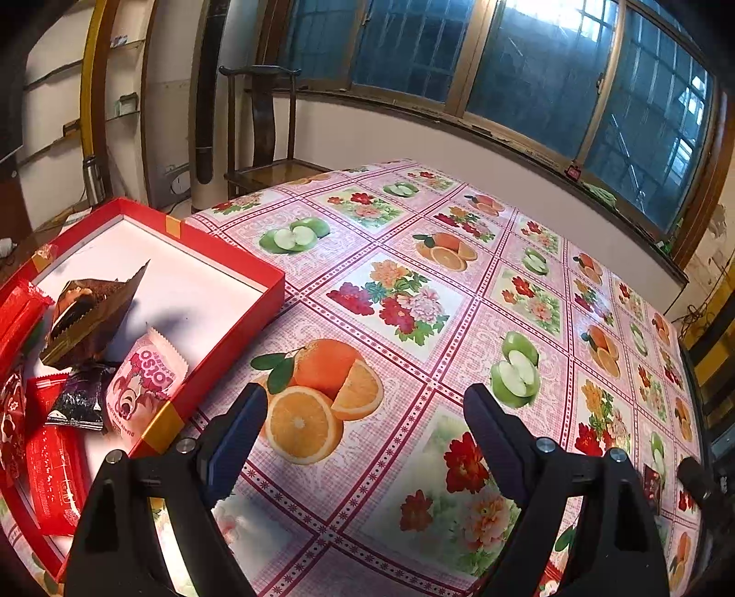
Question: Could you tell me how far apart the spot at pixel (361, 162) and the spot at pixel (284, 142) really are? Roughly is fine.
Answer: 44 cm

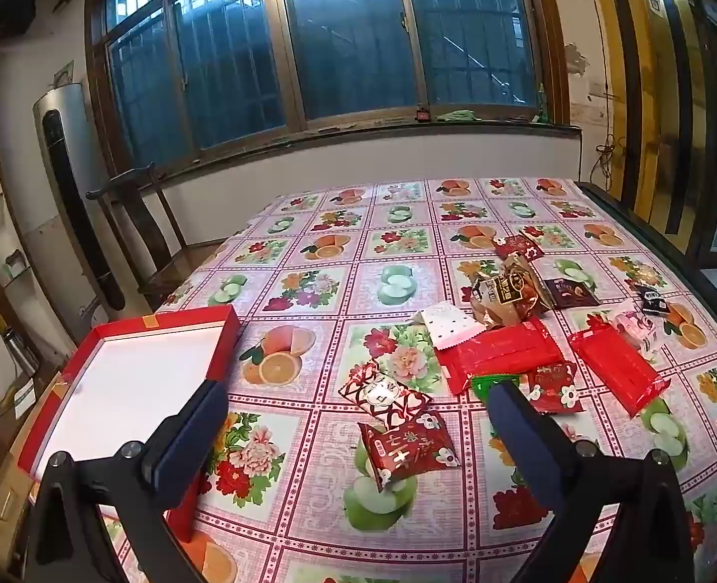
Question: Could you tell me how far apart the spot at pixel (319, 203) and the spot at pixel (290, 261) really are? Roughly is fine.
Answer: 27 cm

